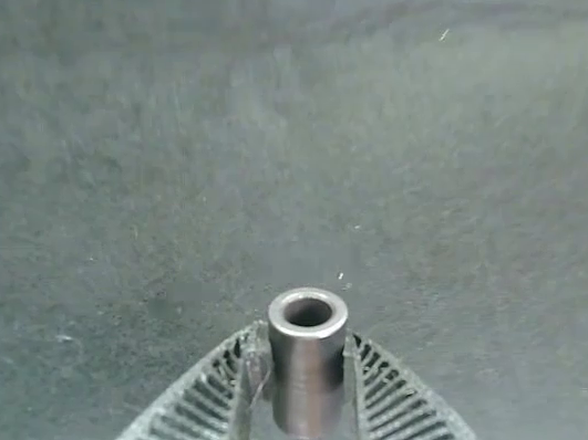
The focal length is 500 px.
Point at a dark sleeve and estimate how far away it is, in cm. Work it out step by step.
Location: (306, 376)
Edge pixels: (308, 287), (308, 439)
Size in pixels = 439 − 287 = 152 px
Real size ≈ 4.0 cm
Distance from the camera = focal length × real size ÷ size in pixels = 500 × 4.0 ÷ 152 = 13.2 cm
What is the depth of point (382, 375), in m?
0.109
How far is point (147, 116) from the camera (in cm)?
17.7
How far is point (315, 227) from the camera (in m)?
0.181
